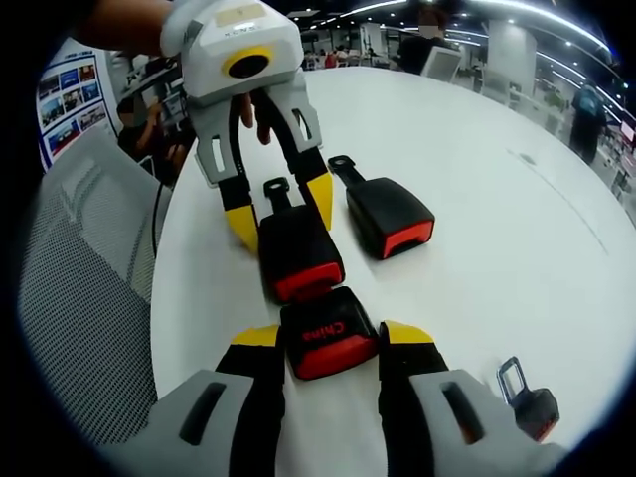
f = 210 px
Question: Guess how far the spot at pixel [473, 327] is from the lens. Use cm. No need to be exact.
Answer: Maybe 11 cm.

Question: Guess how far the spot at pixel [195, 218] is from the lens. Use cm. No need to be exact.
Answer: Maybe 22 cm.

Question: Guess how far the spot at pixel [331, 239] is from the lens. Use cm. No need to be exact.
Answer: Maybe 14 cm.

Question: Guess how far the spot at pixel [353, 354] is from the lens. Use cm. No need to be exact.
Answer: Maybe 10 cm.

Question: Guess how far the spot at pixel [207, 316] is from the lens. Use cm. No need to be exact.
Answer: Maybe 14 cm.

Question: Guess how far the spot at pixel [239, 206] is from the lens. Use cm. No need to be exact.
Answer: Maybe 15 cm.

